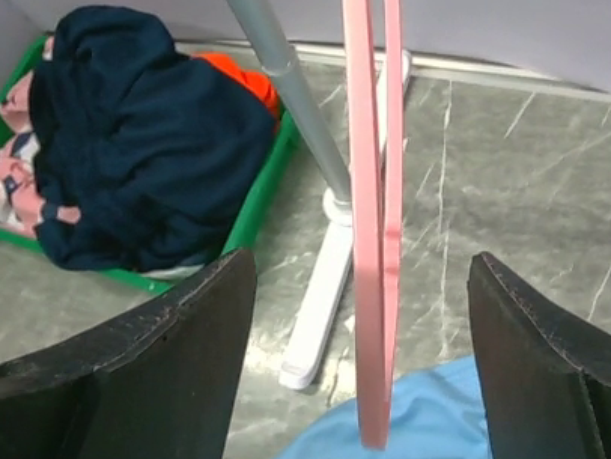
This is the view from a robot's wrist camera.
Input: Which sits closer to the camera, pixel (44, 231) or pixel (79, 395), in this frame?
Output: Pixel (79, 395)
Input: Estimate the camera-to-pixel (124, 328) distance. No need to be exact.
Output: 10 centimetres
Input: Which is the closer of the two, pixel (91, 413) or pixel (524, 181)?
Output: Pixel (91, 413)
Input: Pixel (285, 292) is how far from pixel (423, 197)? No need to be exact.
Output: 17 centimetres
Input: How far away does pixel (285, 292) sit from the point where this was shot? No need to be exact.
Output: 61 centimetres
